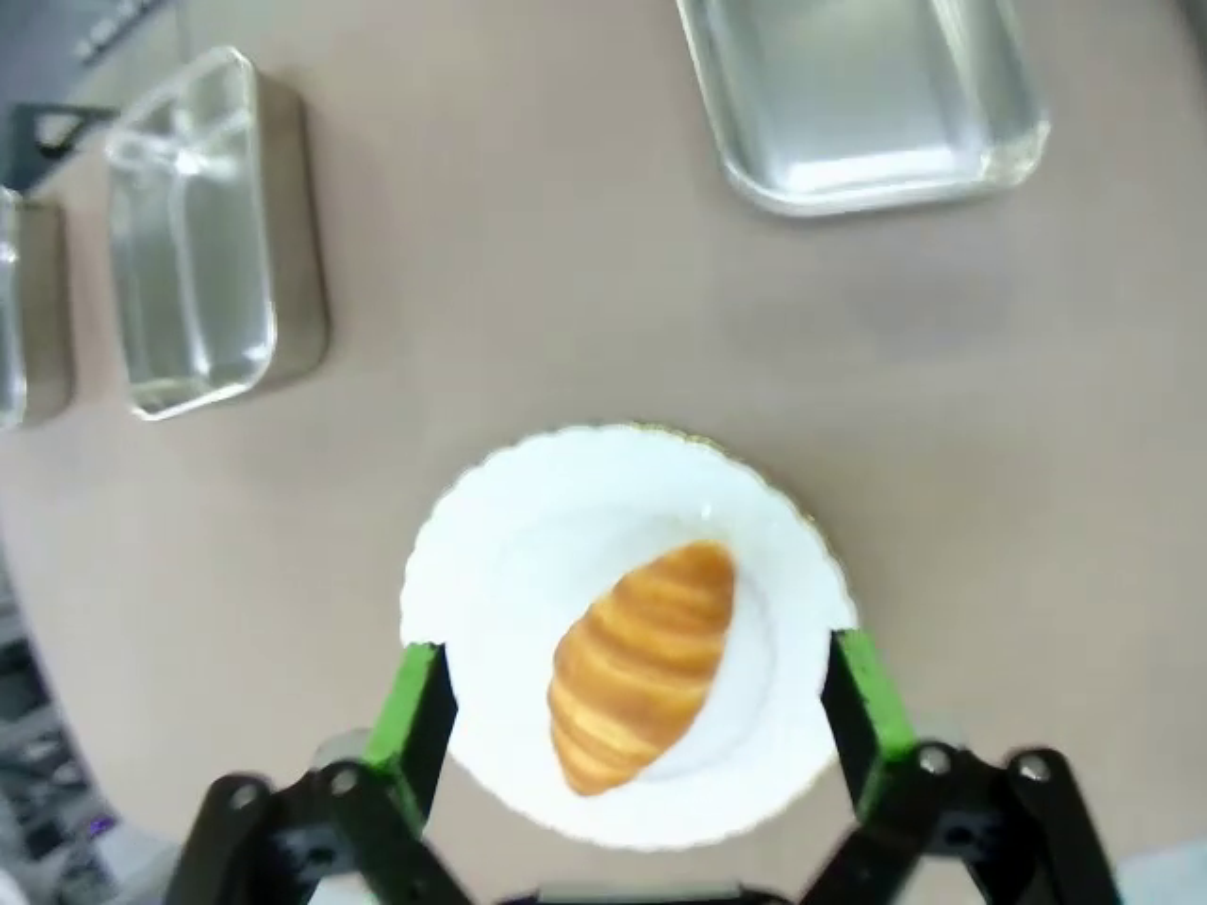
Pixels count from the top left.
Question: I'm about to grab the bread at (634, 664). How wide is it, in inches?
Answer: 2.6

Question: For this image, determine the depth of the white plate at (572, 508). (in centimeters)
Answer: 30.3

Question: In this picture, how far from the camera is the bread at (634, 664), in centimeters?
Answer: 27.3

